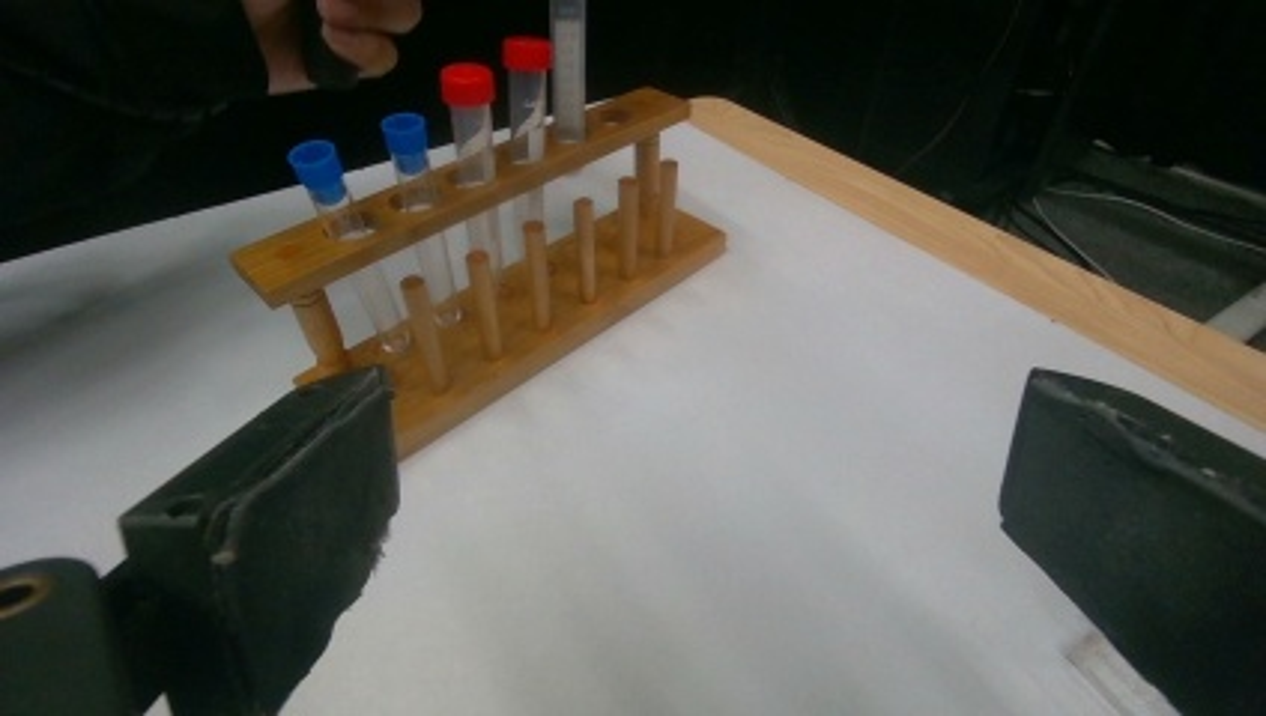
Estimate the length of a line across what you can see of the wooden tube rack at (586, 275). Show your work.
Actual size ≈ 19.3 cm
Edge pixels: (315, 354), (677, 207)
Apparent size = √((677 − 315)² + (354 − 207)²) = 391 px
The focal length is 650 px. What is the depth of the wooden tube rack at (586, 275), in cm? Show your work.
Depth = focal length × actual size ÷ apparent size = 650 × 19.3 ÷ 391 = 32.1 cm
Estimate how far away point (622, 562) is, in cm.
24.6
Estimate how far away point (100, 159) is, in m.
0.29
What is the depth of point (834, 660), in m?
0.22
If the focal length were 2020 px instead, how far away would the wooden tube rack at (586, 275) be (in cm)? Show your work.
Depth = focal length × actual size ÷ apparent size = 2020 × 19.3 ÷ 391 = 99.7 cm
